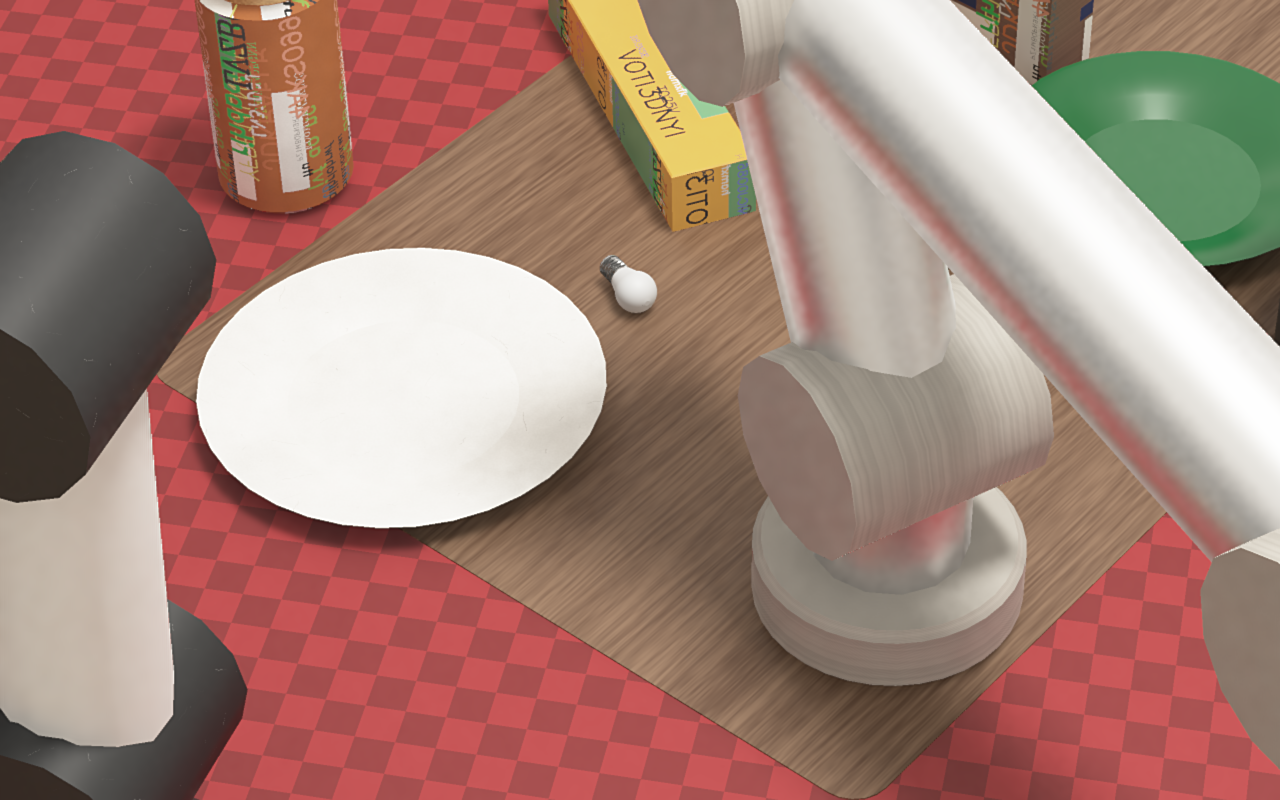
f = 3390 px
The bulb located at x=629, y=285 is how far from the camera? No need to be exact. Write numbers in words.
five feet
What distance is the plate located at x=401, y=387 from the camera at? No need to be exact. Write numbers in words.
five feet
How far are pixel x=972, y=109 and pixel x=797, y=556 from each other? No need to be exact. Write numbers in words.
one foot
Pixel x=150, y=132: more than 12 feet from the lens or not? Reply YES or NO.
NO
